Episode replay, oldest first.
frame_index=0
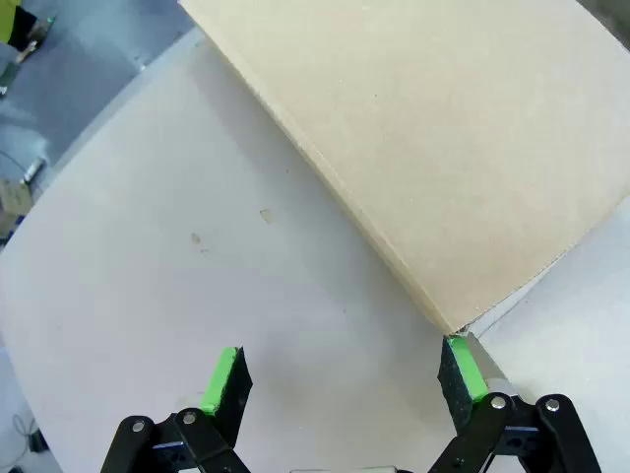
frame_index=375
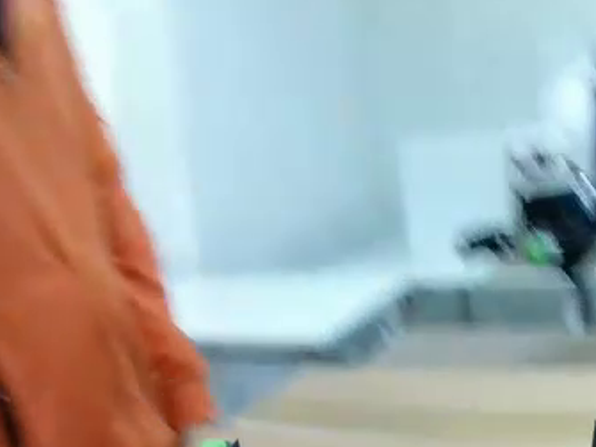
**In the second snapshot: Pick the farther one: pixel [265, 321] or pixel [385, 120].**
For pixel [265, 321] versus pixel [385, 120], the deeper object is pixel [385, 120].

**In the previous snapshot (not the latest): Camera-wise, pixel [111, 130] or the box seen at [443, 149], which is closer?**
In the depth comparison of pixel [111, 130] and the box seen at [443, 149], the closer one is the box seen at [443, 149].

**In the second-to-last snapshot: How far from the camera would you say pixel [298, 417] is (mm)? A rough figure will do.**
From the lens, pixel [298, 417] is about 235 millimetres away.

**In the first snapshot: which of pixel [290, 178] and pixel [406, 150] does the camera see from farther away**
Comparing pixel [290, 178] with pixel [406, 150], the object at greater depth is pixel [290, 178].

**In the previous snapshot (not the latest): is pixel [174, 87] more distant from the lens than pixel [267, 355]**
yep

